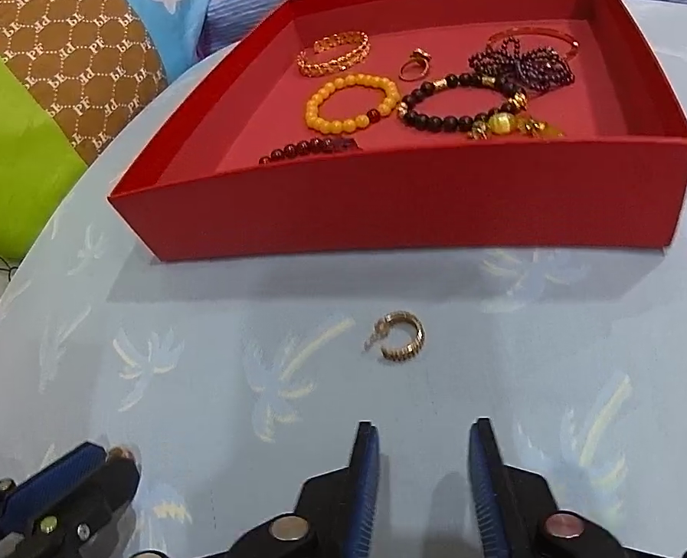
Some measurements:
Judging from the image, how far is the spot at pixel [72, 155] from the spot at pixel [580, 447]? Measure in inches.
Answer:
17.5 in
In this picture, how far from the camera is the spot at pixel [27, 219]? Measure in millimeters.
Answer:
347 mm
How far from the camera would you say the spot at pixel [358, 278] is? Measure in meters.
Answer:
0.188 m
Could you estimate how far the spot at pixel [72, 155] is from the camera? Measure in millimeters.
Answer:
377 mm
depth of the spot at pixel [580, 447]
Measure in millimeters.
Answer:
119 mm
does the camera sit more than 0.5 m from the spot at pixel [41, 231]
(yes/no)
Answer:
No
